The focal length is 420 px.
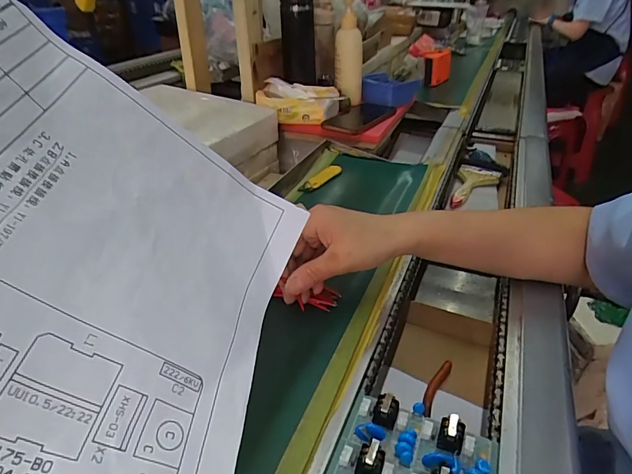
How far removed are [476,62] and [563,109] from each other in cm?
72.6

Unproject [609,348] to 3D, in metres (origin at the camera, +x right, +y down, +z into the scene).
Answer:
(0.485, 0.184, 0.690)

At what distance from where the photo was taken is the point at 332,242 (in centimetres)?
34.7

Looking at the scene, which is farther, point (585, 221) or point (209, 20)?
point (209, 20)

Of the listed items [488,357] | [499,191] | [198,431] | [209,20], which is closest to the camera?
[198,431]

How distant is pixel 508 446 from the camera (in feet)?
0.917

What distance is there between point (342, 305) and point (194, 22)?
26.88 inches

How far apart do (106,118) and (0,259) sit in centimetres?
7.8

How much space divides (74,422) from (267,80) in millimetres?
771

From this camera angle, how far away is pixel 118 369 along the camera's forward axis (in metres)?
0.156

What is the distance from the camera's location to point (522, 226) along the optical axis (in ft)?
1.255

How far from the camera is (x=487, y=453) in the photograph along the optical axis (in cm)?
28.2

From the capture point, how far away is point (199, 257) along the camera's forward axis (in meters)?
0.201

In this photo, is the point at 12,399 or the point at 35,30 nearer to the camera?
the point at 12,399

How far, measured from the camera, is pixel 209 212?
21.4 centimetres

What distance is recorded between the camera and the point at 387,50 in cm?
151.8

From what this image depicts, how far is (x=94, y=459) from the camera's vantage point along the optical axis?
0.139m

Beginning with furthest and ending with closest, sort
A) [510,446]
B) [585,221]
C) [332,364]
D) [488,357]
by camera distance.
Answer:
[488,357] → [585,221] → [332,364] → [510,446]

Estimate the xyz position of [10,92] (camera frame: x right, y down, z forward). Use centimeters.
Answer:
(-11.9, -5.6, 16.3)

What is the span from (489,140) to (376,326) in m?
0.820

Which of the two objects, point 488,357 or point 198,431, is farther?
point 488,357

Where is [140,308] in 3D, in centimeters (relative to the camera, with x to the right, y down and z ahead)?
(-7.1, 2.9, 16.9)

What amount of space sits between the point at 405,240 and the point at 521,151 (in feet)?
1.651
